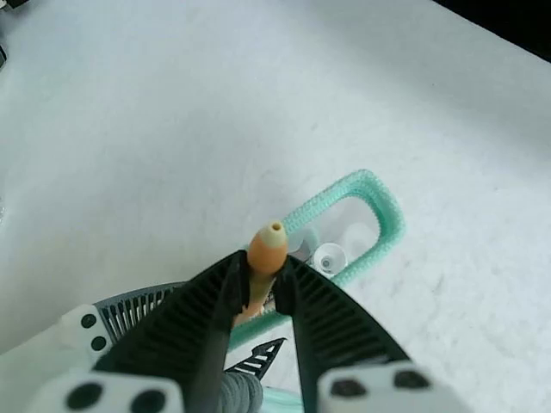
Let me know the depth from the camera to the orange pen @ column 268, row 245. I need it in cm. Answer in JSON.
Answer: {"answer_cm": 12.9}
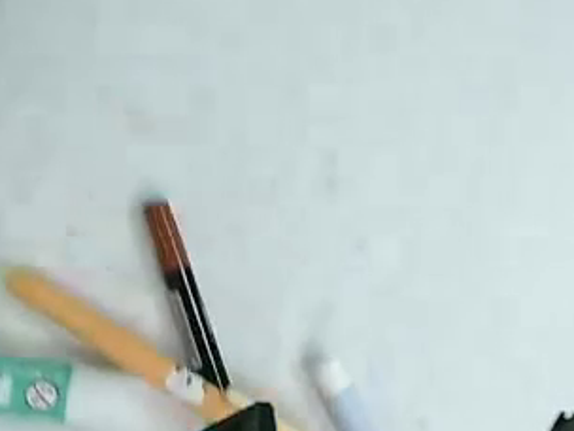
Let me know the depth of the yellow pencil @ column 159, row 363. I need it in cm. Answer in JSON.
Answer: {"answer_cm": 29.9}
